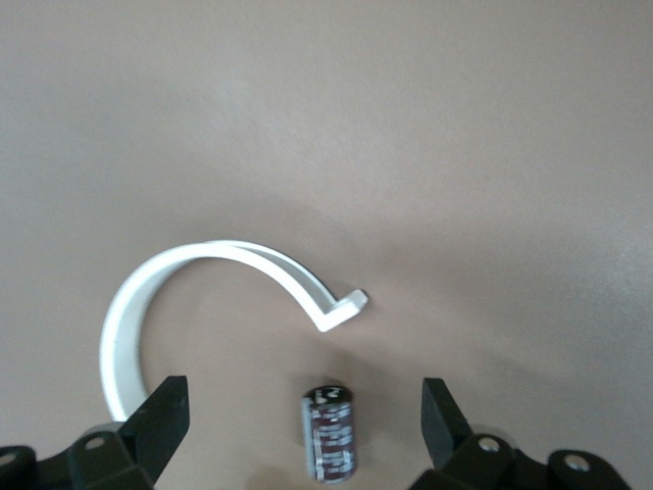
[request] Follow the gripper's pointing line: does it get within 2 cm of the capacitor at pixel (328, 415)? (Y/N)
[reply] N
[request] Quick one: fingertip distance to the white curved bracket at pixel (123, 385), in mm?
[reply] 161 mm
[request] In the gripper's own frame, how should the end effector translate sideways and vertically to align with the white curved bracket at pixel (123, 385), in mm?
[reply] left by 126 mm, down by 36 mm
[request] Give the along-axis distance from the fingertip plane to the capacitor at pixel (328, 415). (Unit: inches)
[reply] 2.1 in
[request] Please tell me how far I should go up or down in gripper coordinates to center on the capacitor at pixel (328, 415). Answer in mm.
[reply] down by 36 mm
